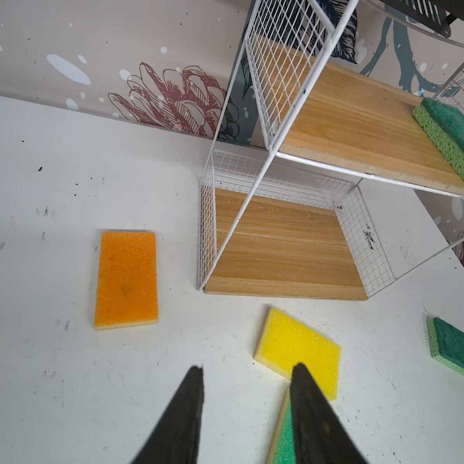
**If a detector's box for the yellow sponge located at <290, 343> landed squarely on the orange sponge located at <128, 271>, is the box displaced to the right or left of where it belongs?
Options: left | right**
left

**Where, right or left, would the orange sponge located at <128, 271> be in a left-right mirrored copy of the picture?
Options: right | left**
right

